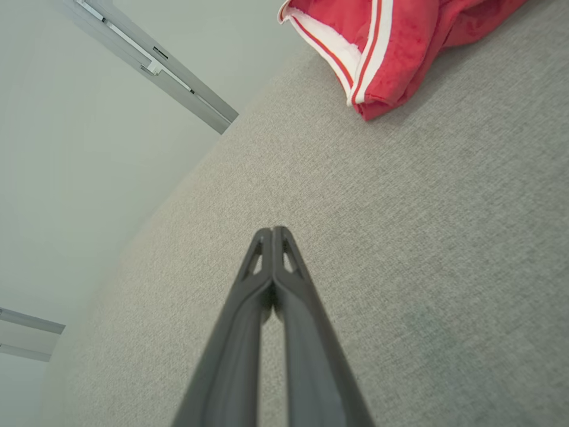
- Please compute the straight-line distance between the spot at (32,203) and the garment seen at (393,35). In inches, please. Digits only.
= 37
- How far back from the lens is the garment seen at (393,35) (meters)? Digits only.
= 0.18
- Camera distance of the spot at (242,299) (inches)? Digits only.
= 3
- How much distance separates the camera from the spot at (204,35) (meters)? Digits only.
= 0.64
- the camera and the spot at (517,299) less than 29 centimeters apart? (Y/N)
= Y
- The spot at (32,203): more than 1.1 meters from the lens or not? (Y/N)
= N
